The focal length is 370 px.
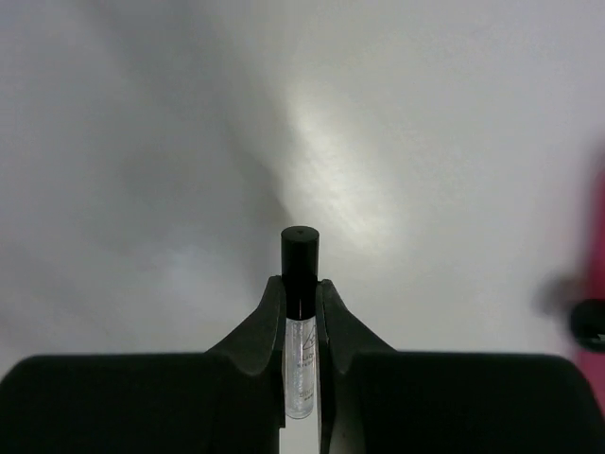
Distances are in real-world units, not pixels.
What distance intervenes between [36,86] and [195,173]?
0.070 m

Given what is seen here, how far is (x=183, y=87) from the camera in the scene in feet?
0.523

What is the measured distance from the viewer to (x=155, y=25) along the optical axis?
150 mm

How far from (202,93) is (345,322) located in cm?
11.9

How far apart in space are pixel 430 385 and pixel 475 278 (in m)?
0.208

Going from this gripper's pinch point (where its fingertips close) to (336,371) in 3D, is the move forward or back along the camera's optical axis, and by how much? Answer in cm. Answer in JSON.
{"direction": "back", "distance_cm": 8.4}

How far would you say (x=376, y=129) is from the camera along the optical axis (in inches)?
7.07

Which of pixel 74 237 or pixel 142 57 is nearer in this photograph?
pixel 142 57

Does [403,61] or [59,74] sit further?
[403,61]

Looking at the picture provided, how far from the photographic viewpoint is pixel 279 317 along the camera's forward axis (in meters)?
0.103

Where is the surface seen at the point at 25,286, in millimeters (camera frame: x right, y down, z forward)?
(-136, 26, 176)

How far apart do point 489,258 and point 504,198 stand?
36 millimetres

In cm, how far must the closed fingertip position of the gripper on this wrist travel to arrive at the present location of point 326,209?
5.3

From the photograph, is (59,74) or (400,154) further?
(400,154)

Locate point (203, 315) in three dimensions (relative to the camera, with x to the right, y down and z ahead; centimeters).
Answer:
(-5.6, 4.5, 19.7)

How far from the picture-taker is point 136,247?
0.588 feet

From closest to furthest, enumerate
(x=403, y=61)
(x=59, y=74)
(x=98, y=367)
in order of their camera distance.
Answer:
(x=98, y=367)
(x=59, y=74)
(x=403, y=61)

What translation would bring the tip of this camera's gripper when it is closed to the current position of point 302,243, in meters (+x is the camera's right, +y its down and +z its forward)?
(0.001, -0.017, -0.021)

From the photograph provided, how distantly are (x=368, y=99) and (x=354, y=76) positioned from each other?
0.012 m

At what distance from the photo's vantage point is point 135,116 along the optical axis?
0.160 m

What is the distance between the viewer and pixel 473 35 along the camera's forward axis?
0.564 ft

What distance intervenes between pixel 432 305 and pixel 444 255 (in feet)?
0.104

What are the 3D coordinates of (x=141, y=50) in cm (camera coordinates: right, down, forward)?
(-6.9, -7.5, 15.2)

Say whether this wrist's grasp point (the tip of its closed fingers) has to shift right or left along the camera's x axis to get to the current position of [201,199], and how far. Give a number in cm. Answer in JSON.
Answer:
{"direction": "left", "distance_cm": 4.8}

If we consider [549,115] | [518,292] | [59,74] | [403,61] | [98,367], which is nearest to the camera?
[98,367]

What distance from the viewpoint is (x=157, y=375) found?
32mm

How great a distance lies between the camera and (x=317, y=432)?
9.44 inches
